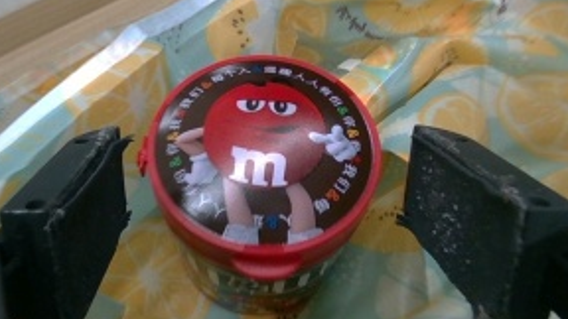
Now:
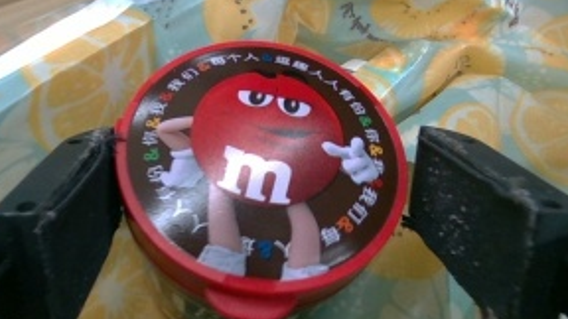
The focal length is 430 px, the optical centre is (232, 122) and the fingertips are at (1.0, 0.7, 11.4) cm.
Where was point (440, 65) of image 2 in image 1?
[426, 60]
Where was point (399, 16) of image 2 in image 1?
[392, 14]
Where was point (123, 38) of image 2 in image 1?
[141, 67]
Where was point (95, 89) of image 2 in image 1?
[123, 111]
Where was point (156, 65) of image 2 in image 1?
[171, 86]
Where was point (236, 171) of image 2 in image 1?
[243, 165]
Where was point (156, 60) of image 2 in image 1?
[170, 81]
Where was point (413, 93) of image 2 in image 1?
[401, 88]
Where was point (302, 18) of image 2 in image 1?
[301, 26]
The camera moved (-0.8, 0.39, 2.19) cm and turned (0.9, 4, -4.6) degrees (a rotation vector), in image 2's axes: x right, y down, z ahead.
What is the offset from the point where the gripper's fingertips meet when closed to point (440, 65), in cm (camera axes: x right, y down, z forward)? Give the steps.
In image 1: (426, 60)
Lens distortion: small
With the camera's turn undone = (426, 60) rotated by (-0.9, -4, 4.6) degrees = (395, 83)
Shift in x = 395 − 440 = -45 px
Pixels from centre = 395 − 232 = 163 px
Depth = (focal length × move right − pixels from centre × move ahead) ÷ shift = (430 × (-0.8) − 163 × 2.19) ÷ (-45) = (-344 − 356.97) ÷ (-45) = -700.97 ÷ (-45) = 15.6 cm
Right of the camera = (x − centre x) × depth ÷ focal length = (440 − 232) × 15.6 ÷ 430 = 7.5 cm
Down from the camera = (y − centre y) × depth ÷ focal length = (65 − 122) × 15.6 ÷ 430 = -2.1 cm
From the fingertips = (right, down, depth) − fingertips = (7.5, -2.1, 15.6) − (1.0, 0.7, 11.4) = (6.5, -2.8, 4.2) cm
If I closed now, would that point be between the fingertips? no
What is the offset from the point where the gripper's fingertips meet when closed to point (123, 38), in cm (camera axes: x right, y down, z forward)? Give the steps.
In image 1: (141, 67)
Lens distortion: small
With the camera's turn undone = (141, 67) rotated by (-0.9, -4, 4.6) degrees = (114, 65)
Shift in y = 65 − 38 = 27 px
Pixels from centre = 65 − 122 = -57 px
Depth = (focal length × move down − pixels from centre × move ahead) ÷ shift = (430 × 0.39 − (-57) × 2.19) ÷ 27 = (167.7 − (-124.83)) ÷ 27 = 292.53 ÷ 27 = 10.8 cm
Right of the camera = (x − centre x) × depth ÷ focal length = (123 − 232) × 10.8 ÷ 430 = -2.7 cm
Down from the camera = (y − centre y) × depth ÷ focal length = (38 − 122) × 10.8 ÷ 430 = -2.1 cm
From the fingertips = (right, down, depth) − fingertips = (-2.7, -2.1, 10.8) − (1.0, 0.7, 11.4) = (-3.7, -2.8, -0.6) cm
If I closed now, would that point be between the fingertips? no
